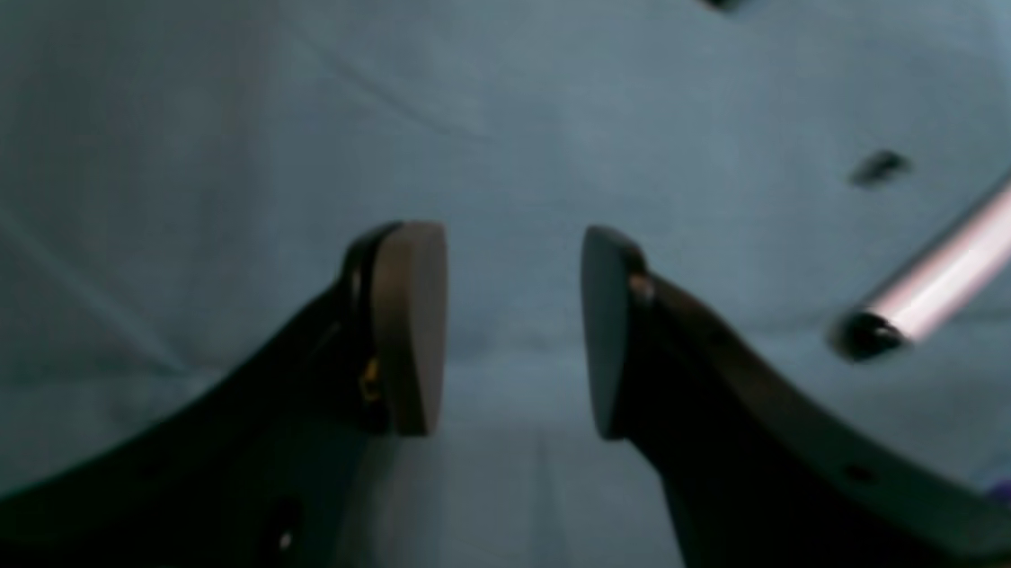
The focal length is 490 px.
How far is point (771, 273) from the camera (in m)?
0.194
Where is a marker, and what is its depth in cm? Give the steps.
Location: (959, 259)
Opposite edges: (950, 225), (995, 276)
Size in the image = sqrt((995 - 950)**2 + (276 - 225)**2) = 68 px
Actual size ~ 2.7 cm
Distance = focal length * actual size / size in the image = 490 * 2.7 / 68 = 19.5 cm
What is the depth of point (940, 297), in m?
0.187
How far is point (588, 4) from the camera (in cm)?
20.8
